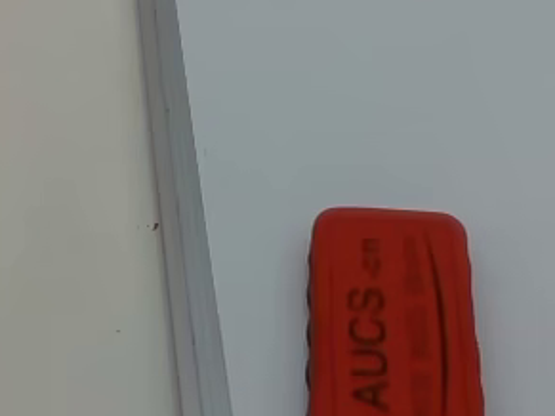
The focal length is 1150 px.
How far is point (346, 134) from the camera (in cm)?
38.9
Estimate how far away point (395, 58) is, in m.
0.41
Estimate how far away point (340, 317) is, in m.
0.33
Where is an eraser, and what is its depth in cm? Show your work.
Location: (393, 352)
Opposite edges: (309, 353), (479, 353)
Apparent size = 479 - 309 = 170 px
Actual size: about 4.7 cm
Depth = focal length * actual size / apparent size = 1150 * 4.7 / 170 = 31.8 cm
